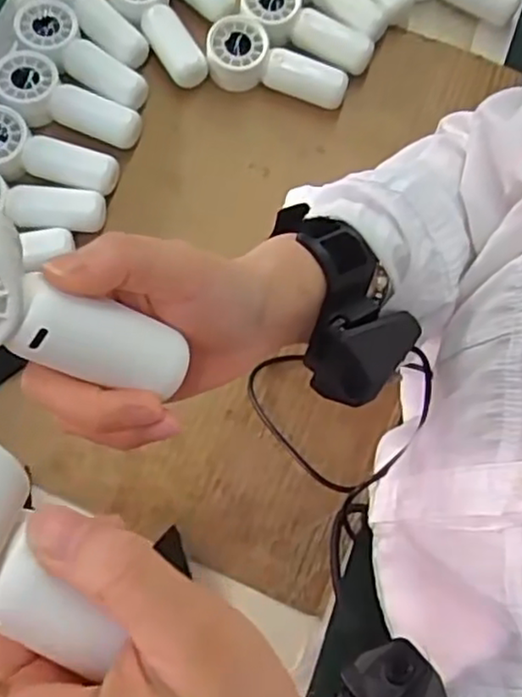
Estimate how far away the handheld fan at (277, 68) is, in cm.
52.7
